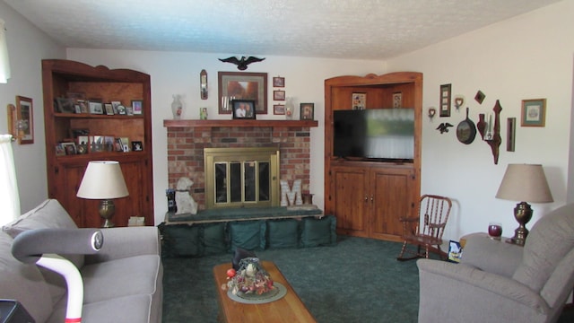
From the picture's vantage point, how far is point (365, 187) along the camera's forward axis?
523 cm

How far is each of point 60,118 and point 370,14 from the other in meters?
3.50

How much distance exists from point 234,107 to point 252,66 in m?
0.62

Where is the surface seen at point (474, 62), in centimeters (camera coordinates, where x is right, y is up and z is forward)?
(195, 103, 405)

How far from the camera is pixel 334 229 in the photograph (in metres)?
4.90

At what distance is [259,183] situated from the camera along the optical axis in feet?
17.1

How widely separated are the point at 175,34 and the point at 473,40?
10.1ft

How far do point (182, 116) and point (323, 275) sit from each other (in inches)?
105

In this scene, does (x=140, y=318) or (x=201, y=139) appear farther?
(x=201, y=139)

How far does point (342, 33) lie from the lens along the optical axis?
404 cm

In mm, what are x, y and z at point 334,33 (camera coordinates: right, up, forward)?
(496, 1320, 4031)

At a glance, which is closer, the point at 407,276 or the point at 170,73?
the point at 407,276

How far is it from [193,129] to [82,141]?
127 centimetres

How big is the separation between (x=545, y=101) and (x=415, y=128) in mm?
1725

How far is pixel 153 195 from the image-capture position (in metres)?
5.01

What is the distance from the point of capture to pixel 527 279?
2.10m

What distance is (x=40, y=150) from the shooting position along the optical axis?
12.6 ft

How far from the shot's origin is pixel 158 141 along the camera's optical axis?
16.3ft

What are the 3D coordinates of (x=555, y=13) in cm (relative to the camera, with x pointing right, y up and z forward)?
(220, 121, 319)

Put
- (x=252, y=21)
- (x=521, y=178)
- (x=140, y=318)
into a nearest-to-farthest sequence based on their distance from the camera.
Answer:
(x=140, y=318) < (x=521, y=178) < (x=252, y=21)

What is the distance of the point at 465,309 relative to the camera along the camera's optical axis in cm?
226

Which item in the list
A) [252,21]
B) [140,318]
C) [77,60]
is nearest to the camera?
[140,318]

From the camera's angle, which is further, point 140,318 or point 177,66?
point 177,66
